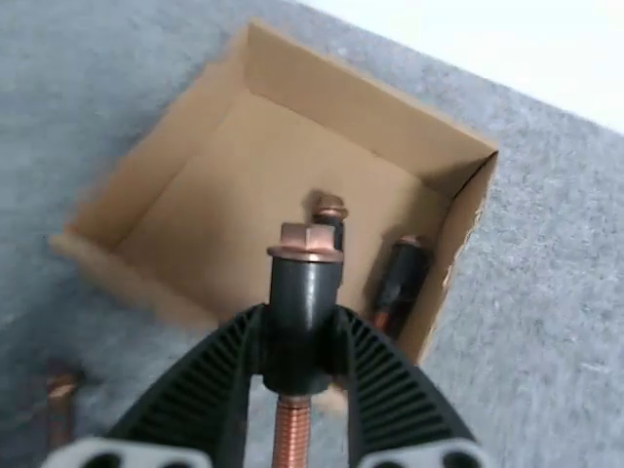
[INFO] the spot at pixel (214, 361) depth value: 9.6 centimetres
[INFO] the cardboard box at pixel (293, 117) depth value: 28.0 centimetres
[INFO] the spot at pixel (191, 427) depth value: 7.8 centimetres
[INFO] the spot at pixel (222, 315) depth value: 22.1 centimetres
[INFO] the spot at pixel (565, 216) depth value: 28.3 centimetres
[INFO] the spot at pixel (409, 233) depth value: 25.9 centimetres
